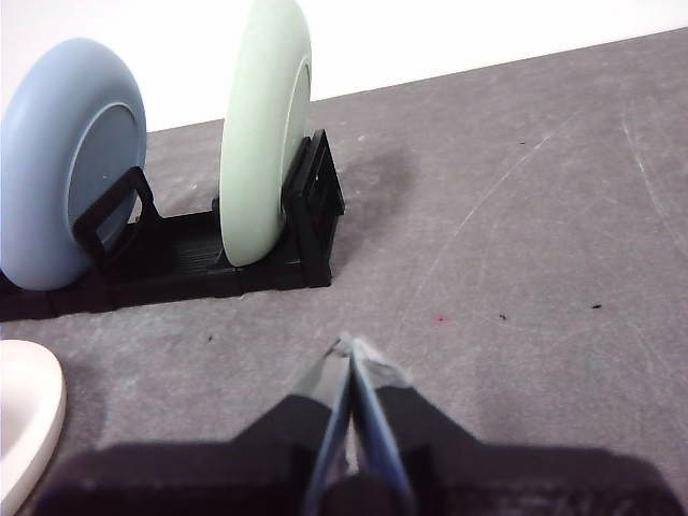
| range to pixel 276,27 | 28 cm |
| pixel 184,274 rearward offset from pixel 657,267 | 8 cm |
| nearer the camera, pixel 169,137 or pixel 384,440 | pixel 384,440 |
